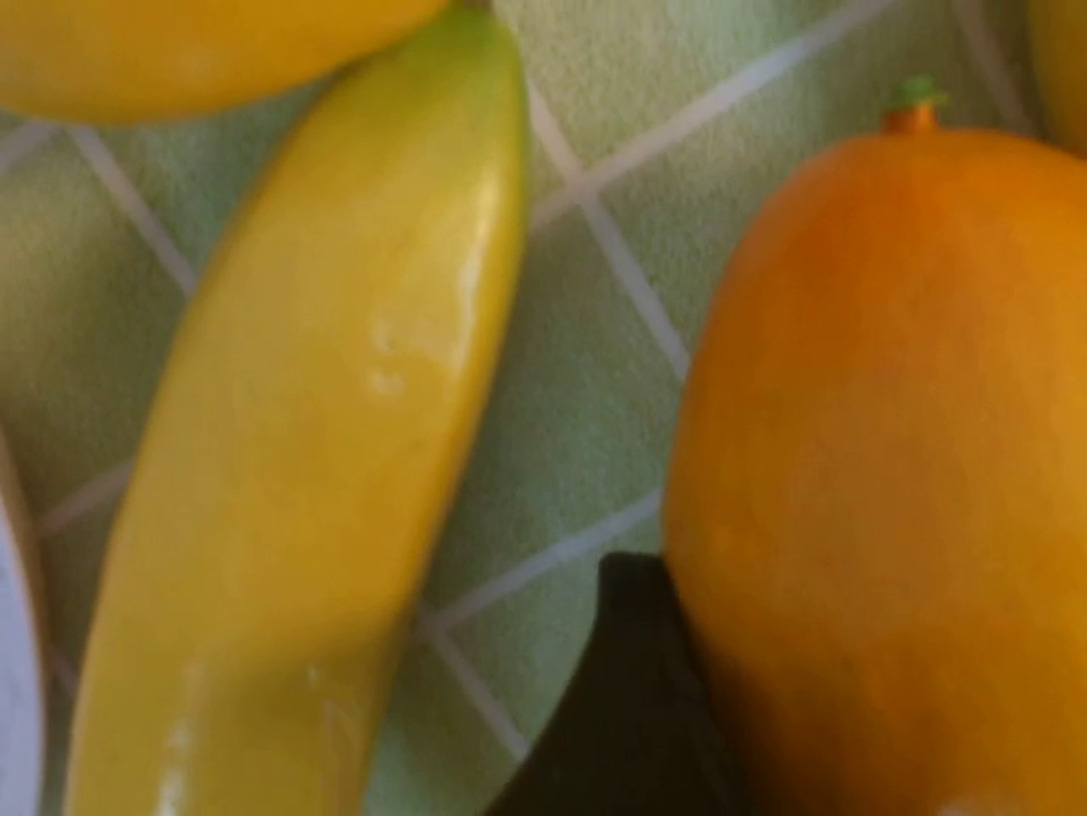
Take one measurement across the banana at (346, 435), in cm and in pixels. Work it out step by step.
Actual size ≈ 3.1 cm
Endpoints: (164, 378), (461, 471)
Size in the image = sqrt((461 - 164)^2 + (471 - 378)^2) = 311 px
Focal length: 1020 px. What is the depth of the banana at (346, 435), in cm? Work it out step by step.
Distance = focal length * actual size / size in the image = 1020 * 3.1 / 311 = 10.2 cm
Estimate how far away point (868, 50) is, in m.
0.116
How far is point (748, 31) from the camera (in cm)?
11.6
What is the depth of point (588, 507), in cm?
13.2
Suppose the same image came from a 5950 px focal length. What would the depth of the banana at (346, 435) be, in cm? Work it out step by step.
Distance = focal length * actual size / size in the image = 5950 * 3.1 / 311 = 59.3 cm
